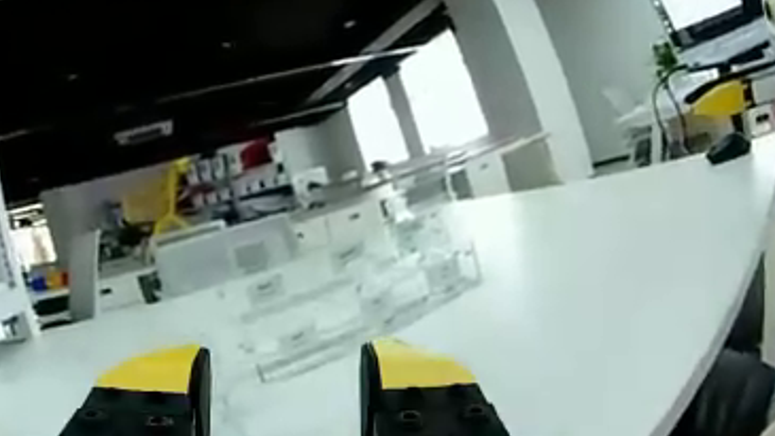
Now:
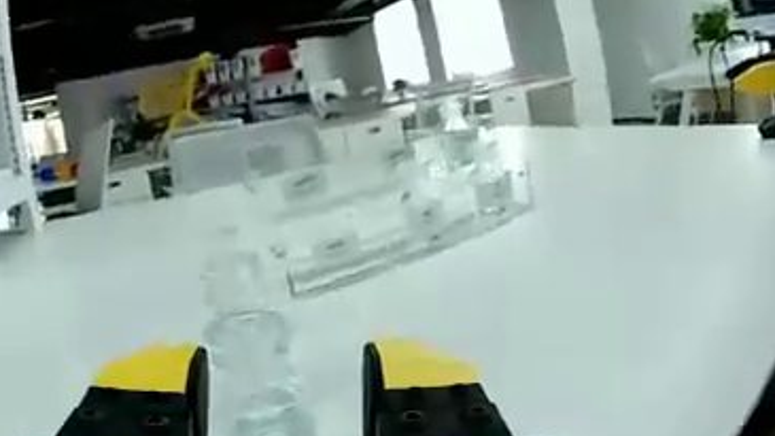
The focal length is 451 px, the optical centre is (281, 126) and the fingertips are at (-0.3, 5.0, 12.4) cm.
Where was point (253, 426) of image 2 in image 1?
out of view
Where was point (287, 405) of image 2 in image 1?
out of view
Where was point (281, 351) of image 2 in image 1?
[241, 428]
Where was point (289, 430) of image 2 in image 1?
out of view
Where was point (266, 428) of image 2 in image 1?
out of view
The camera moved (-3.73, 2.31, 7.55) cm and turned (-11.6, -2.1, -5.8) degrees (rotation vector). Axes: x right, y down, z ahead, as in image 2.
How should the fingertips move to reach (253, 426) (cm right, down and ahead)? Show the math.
Match in image 1: out of view, so can't triangulate
Estimated depth: about 16.7 cm
Right of the camera: about -1.2 cm
Down from the camera: about 13.3 cm
Offset = (right, down, depth) - fingertips = (-1.2, 13.3, 16.7) - (-0.3, 5.0, 12.4) = (-0.9, 8.3, 4.3) cm
Between the fingers? no
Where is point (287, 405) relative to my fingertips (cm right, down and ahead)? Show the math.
Match in image 1: out of view, so can't triangulate
Estimated depth: about 17.2 cm
Right of the camera: about 0.3 cm
Down from the camera: about 12.3 cm
Offset = (right, down, depth) - fingertips = (0.3, 12.3, 17.2) - (-0.3, 5.0, 12.4) = (0.6, 7.3, 4.8) cm
Between the fingers? no
